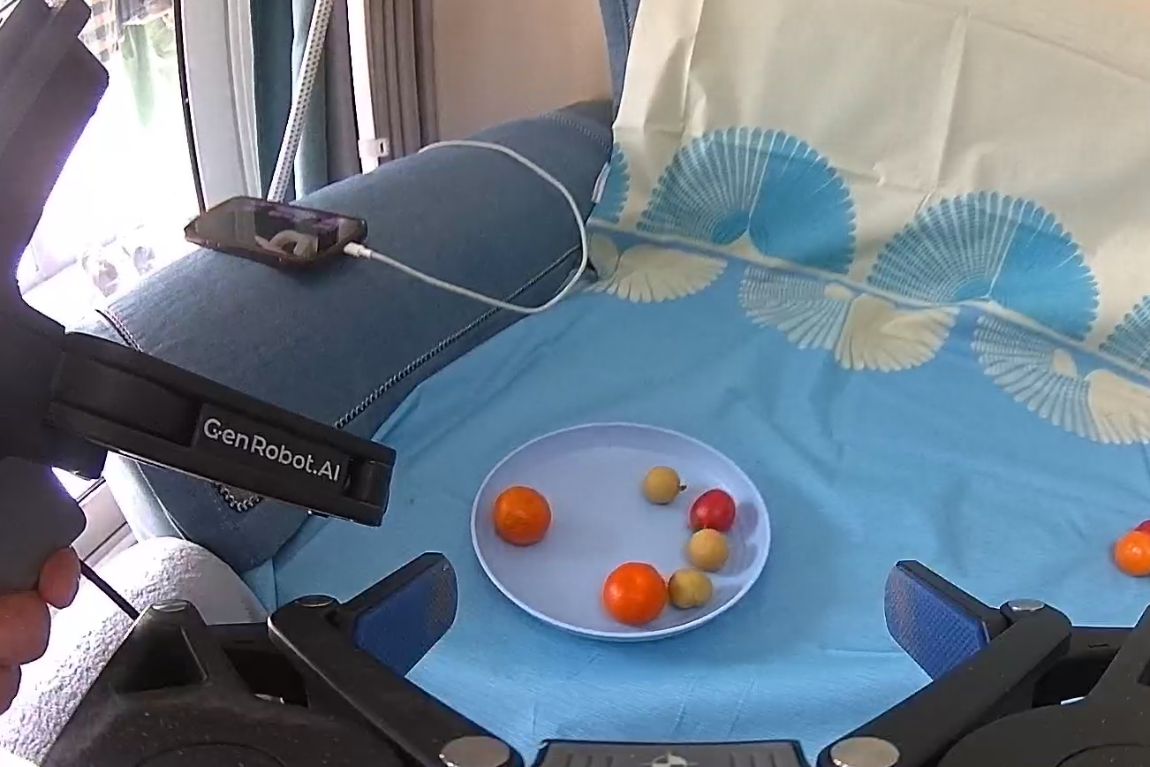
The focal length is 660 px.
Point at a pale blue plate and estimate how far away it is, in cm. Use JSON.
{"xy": [587, 470], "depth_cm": 49.3}
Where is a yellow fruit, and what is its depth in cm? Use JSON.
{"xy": [705, 546], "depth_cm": 42.7}
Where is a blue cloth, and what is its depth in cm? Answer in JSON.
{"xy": [872, 470], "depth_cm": 52.6}
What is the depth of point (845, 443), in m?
0.553
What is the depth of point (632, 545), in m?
0.440
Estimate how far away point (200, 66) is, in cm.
83.6
